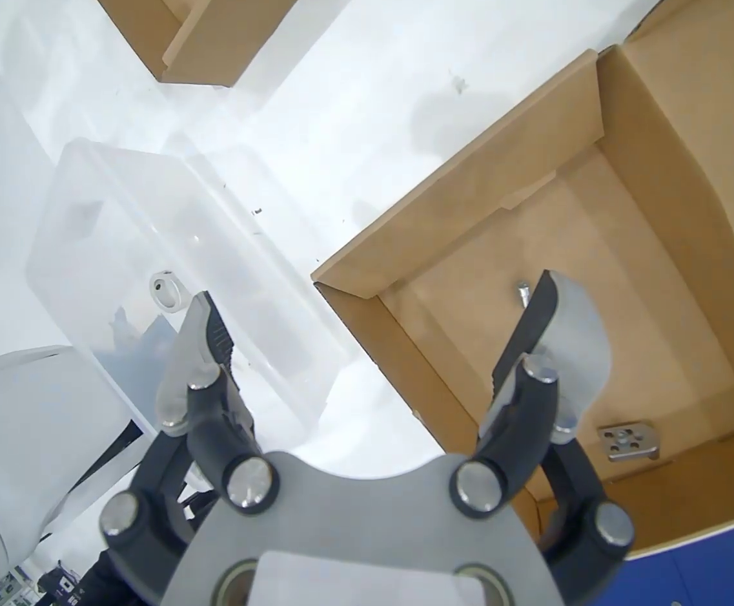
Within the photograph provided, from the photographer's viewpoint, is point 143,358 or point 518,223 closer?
point 518,223

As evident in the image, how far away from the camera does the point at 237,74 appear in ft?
0.801

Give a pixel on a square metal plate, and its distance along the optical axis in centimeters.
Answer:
(628, 442), 25.2 centimeters

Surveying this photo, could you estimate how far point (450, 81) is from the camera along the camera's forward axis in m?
0.209

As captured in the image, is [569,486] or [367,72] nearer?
[569,486]

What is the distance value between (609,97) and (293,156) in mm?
226

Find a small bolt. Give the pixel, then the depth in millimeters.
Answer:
(521,291), 243 millimeters

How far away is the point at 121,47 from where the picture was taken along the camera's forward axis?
0.269 metres

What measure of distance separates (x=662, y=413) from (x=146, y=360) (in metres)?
0.507

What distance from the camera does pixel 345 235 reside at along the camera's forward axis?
27.8 cm

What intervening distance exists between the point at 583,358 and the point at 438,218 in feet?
0.445

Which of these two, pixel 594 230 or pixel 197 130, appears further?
pixel 197 130

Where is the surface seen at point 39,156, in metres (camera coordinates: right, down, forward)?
(-0.426, -0.187, 0.345)

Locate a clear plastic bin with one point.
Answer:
(99,219)

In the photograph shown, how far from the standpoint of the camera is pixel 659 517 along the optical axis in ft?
0.789

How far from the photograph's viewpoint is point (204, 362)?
9.0cm

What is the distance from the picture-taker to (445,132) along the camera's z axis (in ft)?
0.731

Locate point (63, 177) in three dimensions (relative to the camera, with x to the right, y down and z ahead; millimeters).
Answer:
(-252, -102, 228)

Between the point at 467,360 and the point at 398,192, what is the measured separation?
0.159 m

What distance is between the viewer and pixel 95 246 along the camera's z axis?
0.333 m
